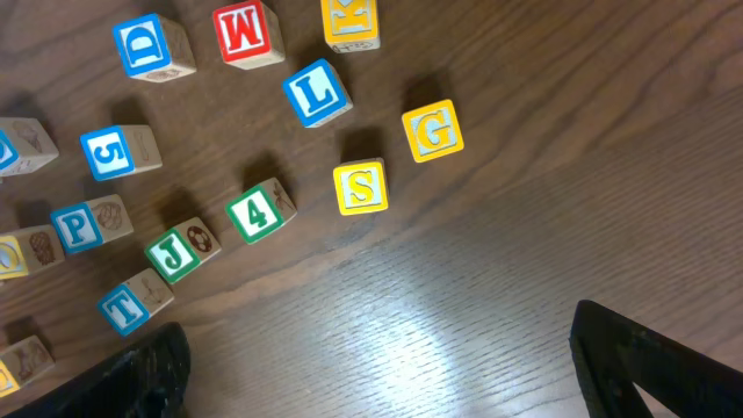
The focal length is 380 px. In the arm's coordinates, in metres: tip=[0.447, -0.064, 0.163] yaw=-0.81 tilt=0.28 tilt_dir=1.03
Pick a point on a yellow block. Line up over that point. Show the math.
Yellow block: pixel (362, 33)
Spot straight below the gripper: (388, 219)
Offset right in the image ≈ -0.016 m
Offset up in the image ≈ 0.113 m
Image right, in the arm's axes = (cos(yaw), sin(yaw)) = (cos(-0.81), sin(-0.81)) = (0.689, -0.724)
Image up, in the arm's axes = (-sin(yaw), cos(yaw)) = (0.724, 0.689)
Move = offset right · image right + offset up · image up = -0.016 · (0.689, -0.724) + 0.113 · (0.724, 0.689) = (0.071, 0.089) m
Target = tip + move = (0.447, -0.064) + (0.071, 0.089) = (0.518, 0.025) m
Length of the move = √(0.071² + 0.089²) = 0.114 m
Lined up before moving (within 0.02 m)? 0.114 ≥ 0.02, so no
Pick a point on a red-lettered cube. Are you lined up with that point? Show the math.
Red-lettered cube: pixel (246, 22)
Spot straight below the gripper: (388, 219)
Offset right in the image ≈ -0.081 m
Offset up in the image ≈ 0.120 m
Image right, in the arm's axes = (cos(yaw), sin(yaw)) = (cos(-0.81), sin(-0.81)) = (0.689, -0.724)
Image up, in the arm's axes = (-sin(yaw), cos(yaw)) = (0.724, 0.689)
Move = offset right · image right + offset up · image up = -0.081 · (0.689, -0.724) + 0.120 · (0.724, 0.689) = (0.031, 0.141) m
Target = tip + move = (0.447, -0.064) + (0.031, 0.141) = (0.478, 0.077) m
Length of the move = √(0.031² + 0.141²) = 0.144 m
Lined up (within 0.02 m)? 0.144 ≥ 0.02, so no
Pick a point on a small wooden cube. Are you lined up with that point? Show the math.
Small wooden cube: pixel (29, 151)
Spot straight below the gripper: (388, 219)
Offset right in the image ≈ -0.242 m
Offset up in the image ≈ 0.046 m
Image right, in the arm's axes = (cos(yaw), sin(yaw)) = (cos(-0.81), sin(-0.81)) = (0.689, -0.724)
Image up, in the arm's axes = (-sin(yaw), cos(yaw)) = (0.724, 0.689)
Move = offset right · image right + offset up · image up = -0.242 · (0.689, -0.724) + 0.046 · (0.724, 0.689) = (-0.133, 0.207) m
Target = tip + move = (0.447, -0.064) + (-0.133, 0.207) = (0.314, 0.143) m
Length of the move = √((-0.133)² + 0.207²) = 0.246 m
Lined up (within 0.02 m)? 0.246 ≥ 0.02, so no
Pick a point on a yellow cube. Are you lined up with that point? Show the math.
Yellow cube: pixel (432, 123)
Spot straight below the gripper: (388, 219)
Offset right in the image ≈ 0.025 m
Offset up in the image ≈ 0.063 m
Image right, in the arm's axes = (cos(yaw), sin(yaw)) = (cos(-0.81), sin(-0.81)) = (0.689, -0.724)
Image up, in the arm's axes = (-sin(yaw), cos(yaw)) = (0.724, 0.689)
Move = offset right · image right + offset up · image up = 0.025 · (0.689, -0.724) + 0.063 · (0.724, 0.689) = (0.063, 0.025) m
Target = tip + move = (0.447, -0.064) + (0.063, 0.025) = (0.510, -0.039) m
Length of the move = √(0.063² + 0.025²) = 0.068 m
Lined up (within 0.02 m)? 0.068 ≥ 0.02, so no
